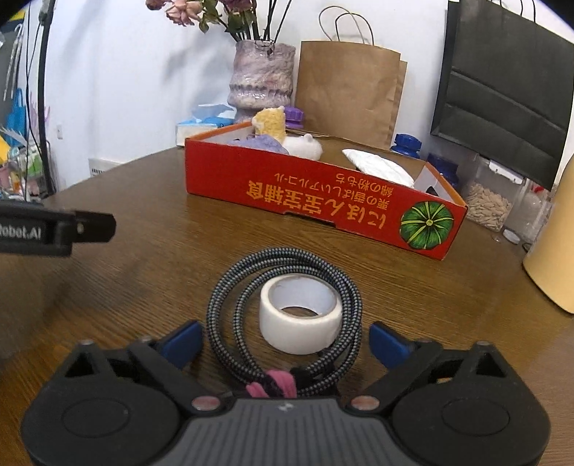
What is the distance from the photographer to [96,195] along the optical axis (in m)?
0.301

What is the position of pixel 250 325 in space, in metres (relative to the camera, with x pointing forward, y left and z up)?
(0.159, 0.023, -0.057)

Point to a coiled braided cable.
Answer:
(228, 289)

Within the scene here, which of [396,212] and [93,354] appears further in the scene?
[396,212]

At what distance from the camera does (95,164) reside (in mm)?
955

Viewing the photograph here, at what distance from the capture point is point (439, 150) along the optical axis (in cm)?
48.5

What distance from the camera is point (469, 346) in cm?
16.5

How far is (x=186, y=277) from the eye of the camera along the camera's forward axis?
19.4 centimetres

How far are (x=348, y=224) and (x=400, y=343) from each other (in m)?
0.196

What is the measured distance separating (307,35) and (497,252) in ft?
1.857

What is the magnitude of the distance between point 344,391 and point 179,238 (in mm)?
191

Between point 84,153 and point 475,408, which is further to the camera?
point 84,153

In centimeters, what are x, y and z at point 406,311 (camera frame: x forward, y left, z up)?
(19.3, -9.5, -6.1)

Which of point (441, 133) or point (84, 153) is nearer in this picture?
point (441, 133)

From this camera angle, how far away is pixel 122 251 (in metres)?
0.208

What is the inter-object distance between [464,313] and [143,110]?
3.163ft

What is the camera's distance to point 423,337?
17.1 centimetres

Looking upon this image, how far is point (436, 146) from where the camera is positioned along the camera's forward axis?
48.5cm

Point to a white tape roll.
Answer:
(299, 318)

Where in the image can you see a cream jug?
(555, 259)
